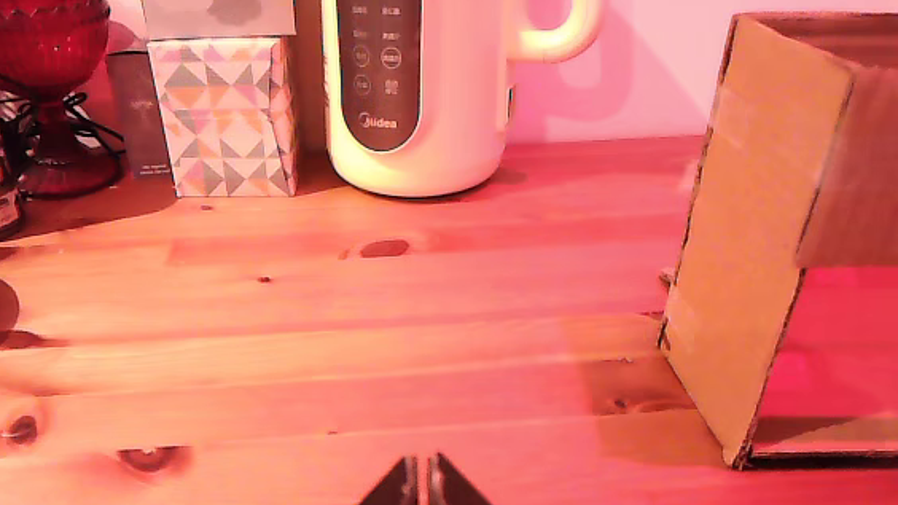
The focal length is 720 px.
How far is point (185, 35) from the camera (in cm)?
53.5
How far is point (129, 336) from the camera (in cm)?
41.1
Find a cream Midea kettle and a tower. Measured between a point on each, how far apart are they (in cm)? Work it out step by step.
Cream Midea kettle: at (427, 58), depth ~ 51.0 cm
Tower: at (773, 249), depth ~ 28.4 cm
Offset across the image ~ 20.1 cm
Depth offset = 51.0 - 28.4 = 22.6 cm
Total distance = sqrt(offset across the image**2 + depth offset**2) = sqrt(20.1**2 + 22.6**2) = 30.2 cm
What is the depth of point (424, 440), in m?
0.334
